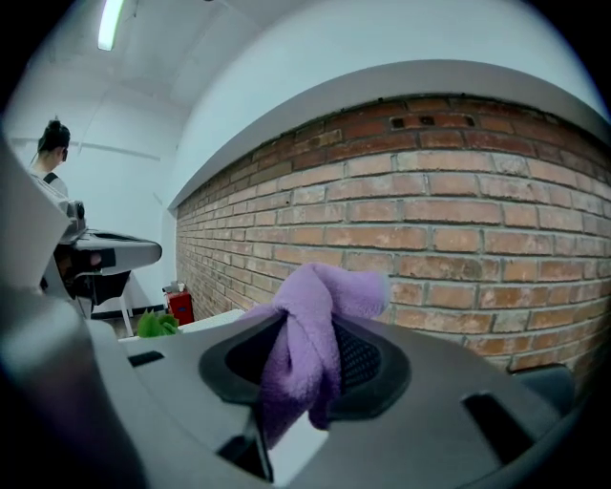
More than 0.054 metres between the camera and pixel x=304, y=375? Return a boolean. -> True
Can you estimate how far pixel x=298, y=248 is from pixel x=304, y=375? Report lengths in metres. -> 0.361 metres
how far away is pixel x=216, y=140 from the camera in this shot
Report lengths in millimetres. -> 509 millimetres
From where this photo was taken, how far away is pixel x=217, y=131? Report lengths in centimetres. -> 51.9 centimetres
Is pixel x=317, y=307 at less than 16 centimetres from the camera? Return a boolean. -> True
